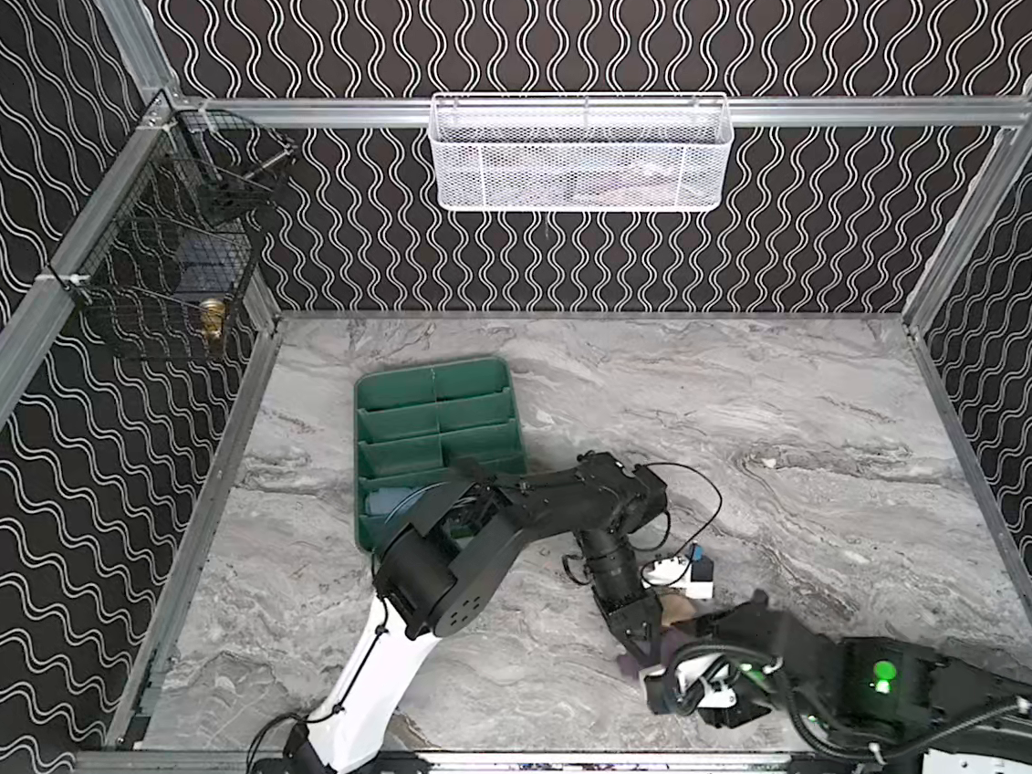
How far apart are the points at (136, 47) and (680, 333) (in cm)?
89.2
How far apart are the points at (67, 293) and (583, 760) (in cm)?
76.3
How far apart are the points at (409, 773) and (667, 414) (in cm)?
61.8
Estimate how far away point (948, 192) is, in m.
1.066
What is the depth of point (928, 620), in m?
0.892
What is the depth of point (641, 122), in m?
0.935
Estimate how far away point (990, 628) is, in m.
0.882
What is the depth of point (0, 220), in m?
0.667
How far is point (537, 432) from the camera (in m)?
1.073
